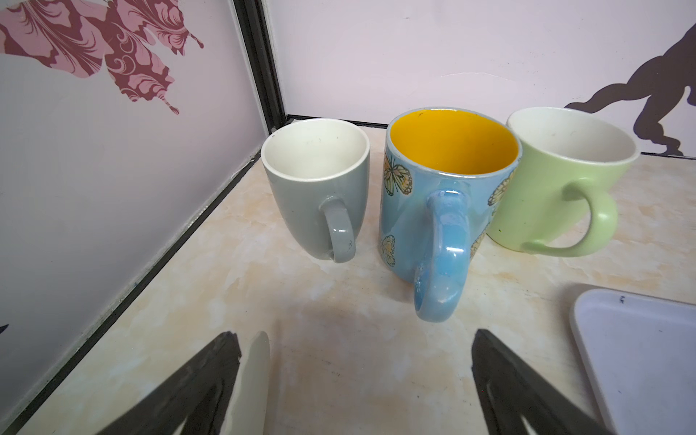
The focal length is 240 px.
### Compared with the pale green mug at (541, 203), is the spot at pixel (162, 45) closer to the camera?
No

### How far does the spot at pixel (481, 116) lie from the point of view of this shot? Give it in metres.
About 0.171 metres

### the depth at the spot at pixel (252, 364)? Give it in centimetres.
About 14.7 centimetres

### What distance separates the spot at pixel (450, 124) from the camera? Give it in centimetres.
About 18.4 centimetres

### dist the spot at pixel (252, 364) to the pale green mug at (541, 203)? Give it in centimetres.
About 22.3 centimetres

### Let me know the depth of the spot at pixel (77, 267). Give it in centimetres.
About 22.8 centimetres

